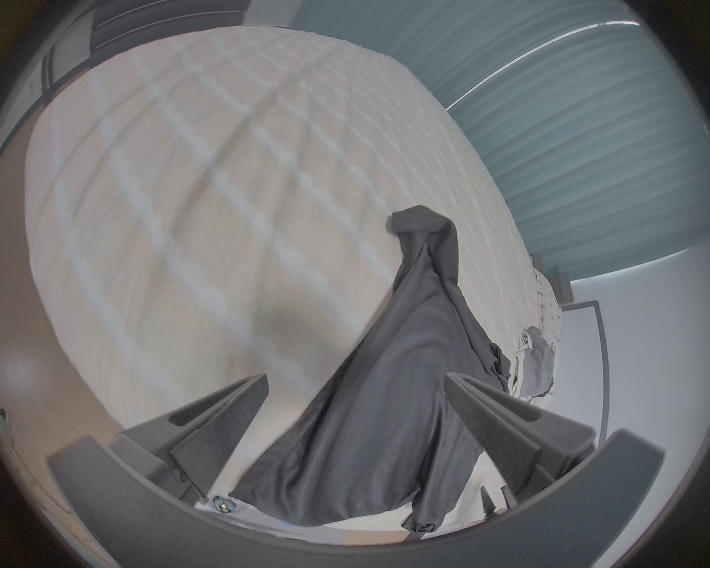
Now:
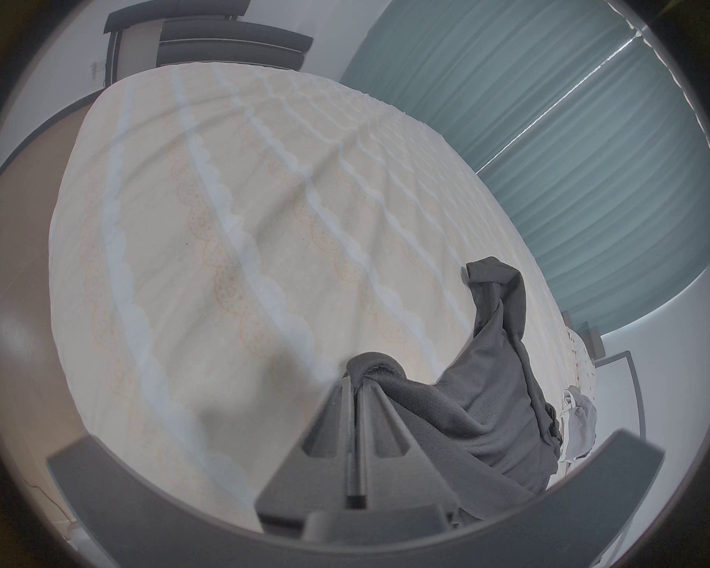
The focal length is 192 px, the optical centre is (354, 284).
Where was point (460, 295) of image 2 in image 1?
[383, 245]
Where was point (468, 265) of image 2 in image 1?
[393, 215]
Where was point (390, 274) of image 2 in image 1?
[295, 236]
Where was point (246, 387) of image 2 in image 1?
[185, 343]
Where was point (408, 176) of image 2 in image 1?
[337, 125]
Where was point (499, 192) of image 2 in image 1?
[471, 130]
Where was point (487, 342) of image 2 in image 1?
[406, 290]
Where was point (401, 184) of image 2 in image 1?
[325, 137]
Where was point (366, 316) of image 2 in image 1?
[269, 277]
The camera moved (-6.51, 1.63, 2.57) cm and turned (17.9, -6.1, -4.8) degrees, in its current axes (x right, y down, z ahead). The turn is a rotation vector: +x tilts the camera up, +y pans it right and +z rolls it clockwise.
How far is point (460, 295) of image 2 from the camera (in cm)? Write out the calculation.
Match in image 1: (383, 245)
Lens distortion: too large to triangulate
Estimated depth ~ 20.7 cm
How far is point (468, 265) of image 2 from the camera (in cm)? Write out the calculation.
Match in image 1: (393, 215)
Lens distortion: too large to triangulate
Estimated depth ~ 22.4 cm
